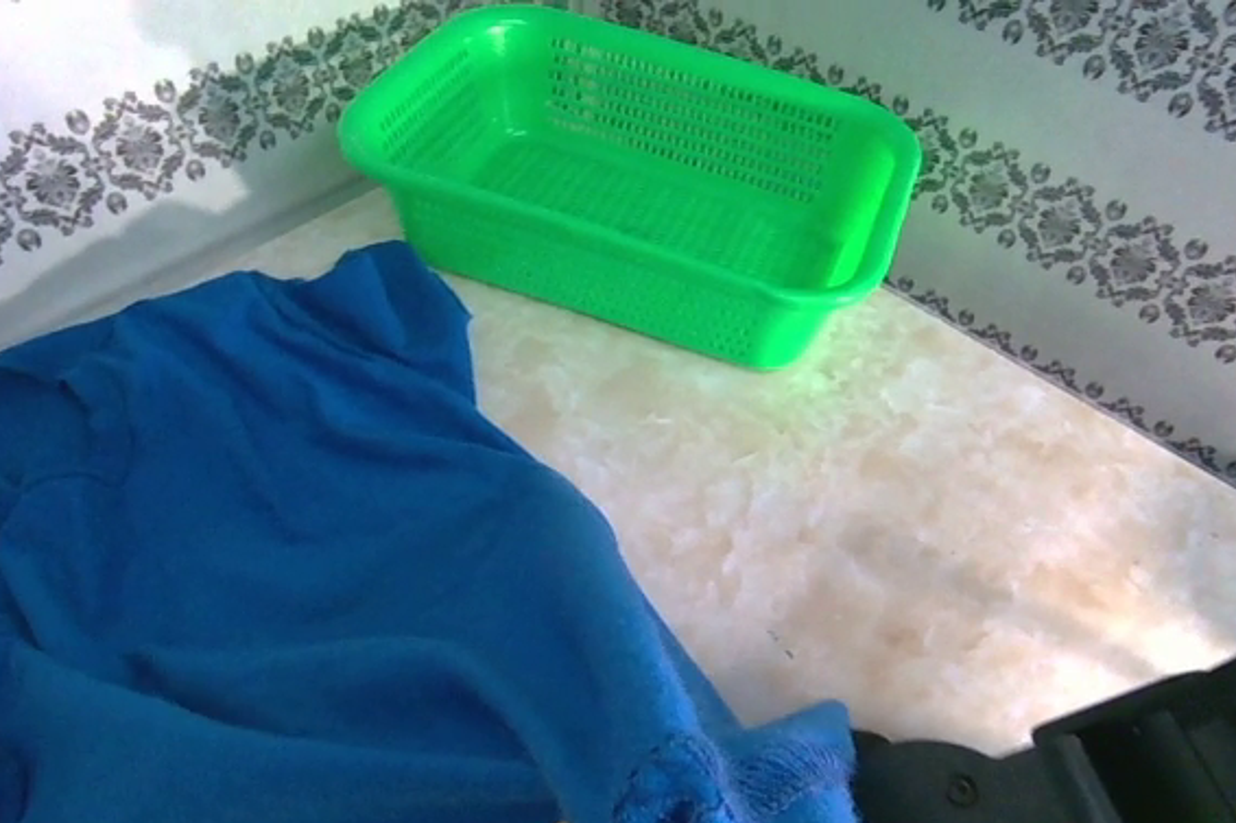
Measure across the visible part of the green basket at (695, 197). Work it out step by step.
Physical size ~ 37.1 cm
Edges: (358, 96), (888, 257)
Apparent size = sqrt((888 - 358)**2 + (257 - 96)**2) = 554 px
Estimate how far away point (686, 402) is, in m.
0.582
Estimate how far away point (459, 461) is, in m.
0.488
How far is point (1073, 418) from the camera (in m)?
0.618
